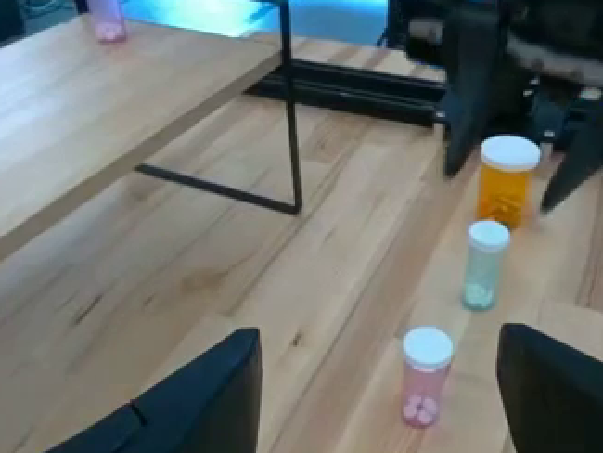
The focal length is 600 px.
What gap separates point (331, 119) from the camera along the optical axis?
663 millimetres

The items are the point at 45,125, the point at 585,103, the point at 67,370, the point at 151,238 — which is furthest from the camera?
the point at 585,103

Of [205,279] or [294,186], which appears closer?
[205,279]

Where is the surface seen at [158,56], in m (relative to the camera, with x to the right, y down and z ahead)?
(-0.102, -0.121, 0.438)

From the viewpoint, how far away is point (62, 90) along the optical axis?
39.7cm

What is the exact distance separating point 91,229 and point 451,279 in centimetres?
30.6

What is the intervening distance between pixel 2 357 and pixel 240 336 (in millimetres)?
373

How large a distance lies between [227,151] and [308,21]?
269.9 centimetres

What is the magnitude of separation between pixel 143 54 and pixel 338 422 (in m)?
0.29

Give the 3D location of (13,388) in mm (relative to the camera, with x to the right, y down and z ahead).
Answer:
(-186, 105, 390)

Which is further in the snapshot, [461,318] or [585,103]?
[585,103]

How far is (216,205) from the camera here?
1.789 feet

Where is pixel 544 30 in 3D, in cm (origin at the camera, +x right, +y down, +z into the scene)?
(12.1, -9.7, 29.8)

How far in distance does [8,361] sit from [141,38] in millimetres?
255

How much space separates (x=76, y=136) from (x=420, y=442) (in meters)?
0.26

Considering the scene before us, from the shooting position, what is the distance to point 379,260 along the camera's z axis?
47.3 cm

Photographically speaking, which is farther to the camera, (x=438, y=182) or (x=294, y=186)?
(x=438, y=182)

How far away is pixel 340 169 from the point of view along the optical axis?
1.909 ft

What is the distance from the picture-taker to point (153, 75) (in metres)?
0.41

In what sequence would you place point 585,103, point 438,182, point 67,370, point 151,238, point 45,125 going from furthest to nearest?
point 585,103, point 438,182, point 151,238, point 67,370, point 45,125

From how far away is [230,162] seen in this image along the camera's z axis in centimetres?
60.0

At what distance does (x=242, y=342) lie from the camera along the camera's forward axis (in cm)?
9.7

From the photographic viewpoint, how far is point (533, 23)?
0.981 ft
